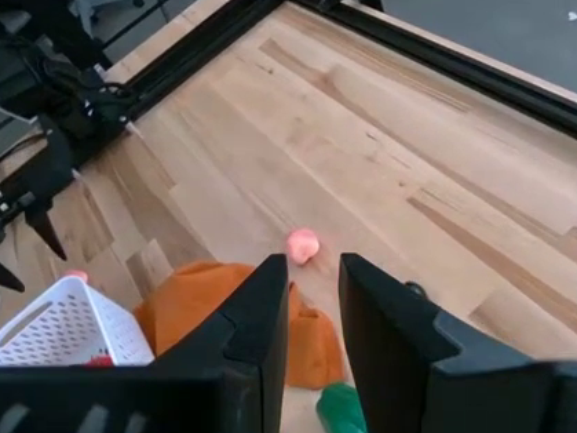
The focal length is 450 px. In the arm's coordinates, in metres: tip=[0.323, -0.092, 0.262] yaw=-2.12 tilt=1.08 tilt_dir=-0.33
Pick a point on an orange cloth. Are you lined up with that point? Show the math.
Orange cloth: pixel (201, 284)
Spot straight below the gripper: below the image
Gap right in the image ~ -0.180 m
Gap up in the image ~ 0.141 m
Image right, in the arm's axes = (cos(yaw), sin(yaw)) = (cos(-2.12), sin(-2.12)) = (-0.522, -0.853)
Image up, in the arm's axes = (-sin(yaw), cos(yaw)) = (0.853, -0.522)
Move = gap right * image right + gap up * image up = -0.180 * (-0.522, -0.853) + 0.141 * (0.853, -0.522) = (0.214, 0.080) m
New position = tip + move = (0.323, -0.092) + (0.214, 0.080) = (0.537, -0.012) m
Distance to move = sqrt(0.214**2 + 0.080**2) = 0.228 m
Lined up (within 0.02 m)? 0.228 >= 0.02, so no
